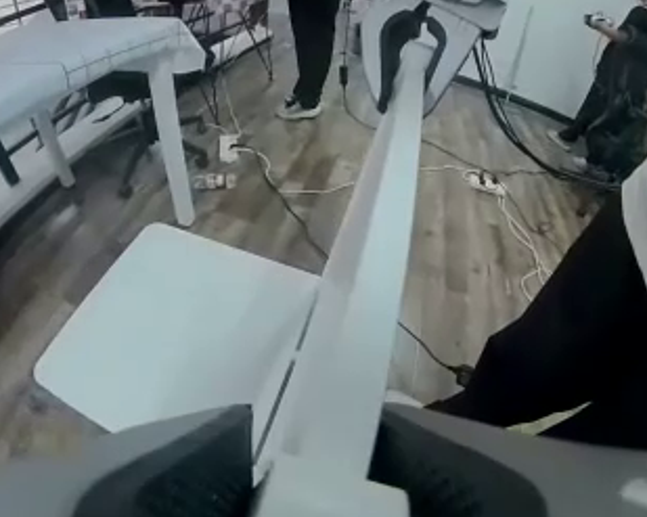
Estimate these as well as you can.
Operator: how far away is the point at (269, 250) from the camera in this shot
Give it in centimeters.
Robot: approximately 119.2 centimeters
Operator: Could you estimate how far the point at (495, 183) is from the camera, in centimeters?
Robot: approximately 172.3 centimeters
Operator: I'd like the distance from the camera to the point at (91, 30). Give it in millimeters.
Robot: approximately 586 millimeters
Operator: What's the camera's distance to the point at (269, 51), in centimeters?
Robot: approximately 271.7 centimeters
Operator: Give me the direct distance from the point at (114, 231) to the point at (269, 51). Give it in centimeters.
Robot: approximately 251.0 centimeters
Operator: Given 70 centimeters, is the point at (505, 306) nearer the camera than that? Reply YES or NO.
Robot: NO
